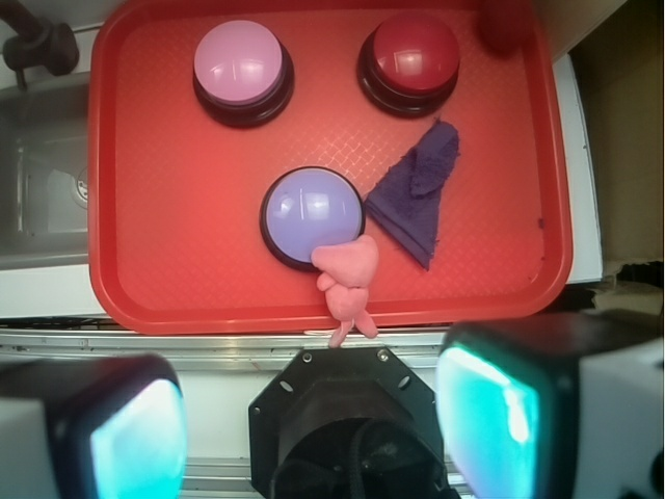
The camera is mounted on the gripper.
From this vantage point, how far off is the spot at (361, 280)? No need to be exact. Spell it out.
Answer:
twenty-four centimetres
How far from the camera would you say the spot at (429, 220) is? No need to be exact. Spell it out.
Answer:
twenty-eight centimetres
What's the straight distance from the spot at (361, 280) over to the spot at (133, 78)? No need to be exact. Spell it out.
Answer:
twenty-seven centimetres
What's the depth to the spot at (133, 78)? No need to be exact. Spell it out.
Answer:
twenty-nine centimetres
The spot at (264, 204) is how far from the camera? No need to be exact. Spell it out.
Answer:
twenty-seven centimetres
What distance separates the spot at (59, 27) from the camera? No need to be exact. Spell it out.
Answer:
twenty-eight centimetres
Camera distance of the spot at (363, 164)? No need to be exact. Spell it out.
Answer:
twenty-nine centimetres
How long would a straight line from the spot at (149, 123) to the spot at (59, 27) be? No need to be exact. Spell it out.
Answer:
thirteen centimetres
